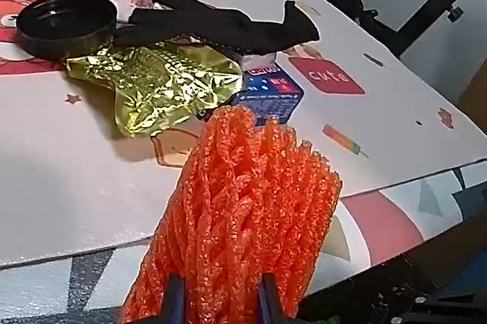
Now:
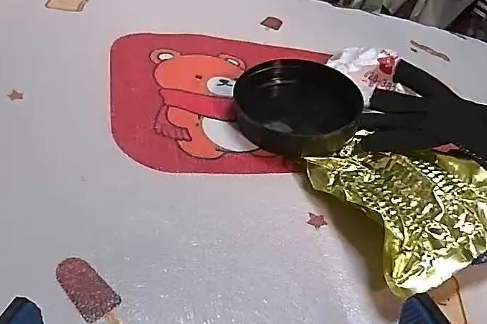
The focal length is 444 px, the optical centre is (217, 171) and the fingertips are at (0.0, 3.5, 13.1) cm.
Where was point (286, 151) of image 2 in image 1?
[54, 56]
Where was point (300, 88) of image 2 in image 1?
[74, 15]
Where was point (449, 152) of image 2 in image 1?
[190, 44]
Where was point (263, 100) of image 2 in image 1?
[42, 25]
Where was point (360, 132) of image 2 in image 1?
[114, 37]
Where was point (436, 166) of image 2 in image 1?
[174, 53]
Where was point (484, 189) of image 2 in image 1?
[212, 63]
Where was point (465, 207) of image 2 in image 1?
[194, 76]
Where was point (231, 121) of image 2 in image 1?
[16, 42]
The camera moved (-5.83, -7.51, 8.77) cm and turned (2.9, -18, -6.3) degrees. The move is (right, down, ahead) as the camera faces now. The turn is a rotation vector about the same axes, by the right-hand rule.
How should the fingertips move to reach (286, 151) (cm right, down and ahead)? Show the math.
Same point in image 1: (54, 56)
Lens distortion: too large to triangulate
Estimated depth ≈ 29.5 cm
Right of the camera = (x - centre x) * depth / focal length = (286 - 217) * 29.5 / 444 = 4.6 cm
Down from the camera = (y - centre y) * depth / focal length = (151 - 171) * 29.5 / 444 = -1.3 cm
From the fingertips = (right, down, depth) - fingertips = (4.6, -1.3, 29.5) - (0.0, 3.5, 13.1) = (4.6, -4.8, 16.4) cm
Between the fingers? no
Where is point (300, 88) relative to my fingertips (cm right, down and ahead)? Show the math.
Same point in image 1: (74, 15)
Lens distortion: too large to triangulate
Estimated depth ≈ 33.0 cm
Right of the camera ≈ 6.3 cm
Down from the camera ≈ -6.4 cm
From the fingertips = (right, down, depth) - fingertips = (6.3, -6.4, 33.0) - (0.0, 3.5, 13.1) = (6.3, -9.9, 19.9) cm
Between the fingers? no
